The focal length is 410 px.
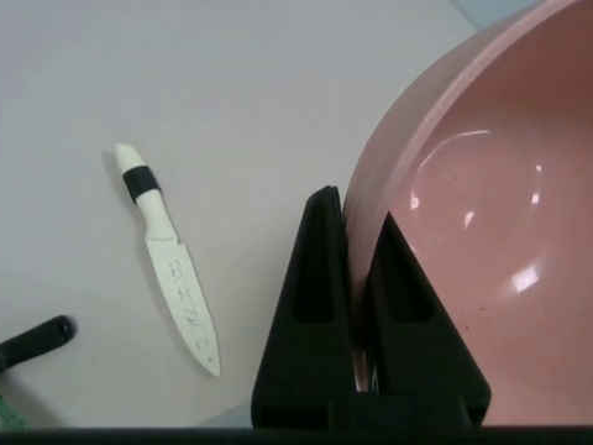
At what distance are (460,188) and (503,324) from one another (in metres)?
0.053

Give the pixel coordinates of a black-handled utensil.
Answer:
(15, 352)

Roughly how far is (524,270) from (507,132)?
2.01 inches

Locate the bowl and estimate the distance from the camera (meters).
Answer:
[541,211], 0.140 meters

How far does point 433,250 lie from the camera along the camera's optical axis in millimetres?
143

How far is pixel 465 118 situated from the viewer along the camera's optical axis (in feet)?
0.433

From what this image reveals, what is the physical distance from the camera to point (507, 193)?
14.0 centimetres

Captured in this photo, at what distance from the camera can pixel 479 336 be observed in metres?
0.142

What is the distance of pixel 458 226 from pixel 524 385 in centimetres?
6.0

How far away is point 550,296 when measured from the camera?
14.1cm

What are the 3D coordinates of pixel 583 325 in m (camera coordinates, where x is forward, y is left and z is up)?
(0.136, -0.102, -0.037)

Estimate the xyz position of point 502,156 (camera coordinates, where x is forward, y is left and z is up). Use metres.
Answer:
(0.137, -0.073, 0.023)

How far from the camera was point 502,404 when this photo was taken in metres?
0.132

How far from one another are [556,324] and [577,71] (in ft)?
0.282

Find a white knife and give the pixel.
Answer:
(171, 278)

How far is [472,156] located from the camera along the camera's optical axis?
0.137m

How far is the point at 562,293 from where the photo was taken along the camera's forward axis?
0.459 ft
